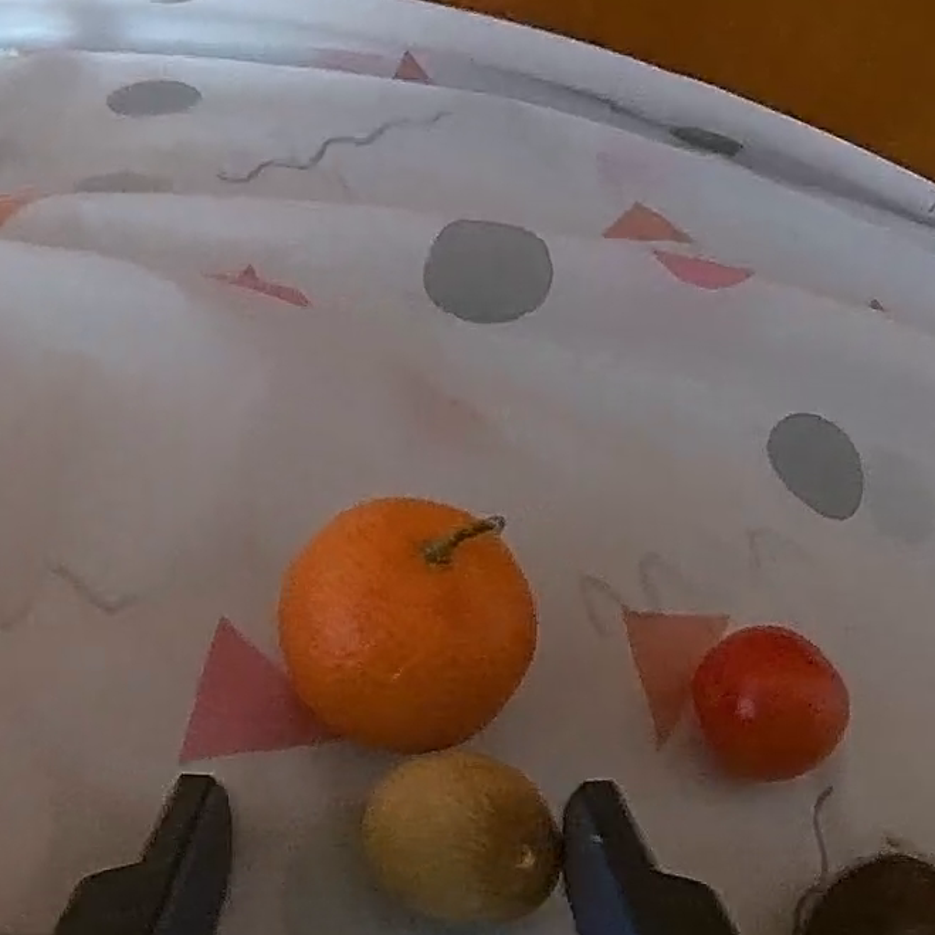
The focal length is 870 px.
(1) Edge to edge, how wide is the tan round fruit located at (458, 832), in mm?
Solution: About 26 millimetres
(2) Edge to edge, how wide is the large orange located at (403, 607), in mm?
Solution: About 37 millimetres
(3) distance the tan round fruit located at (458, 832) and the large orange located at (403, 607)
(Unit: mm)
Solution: About 31 millimetres
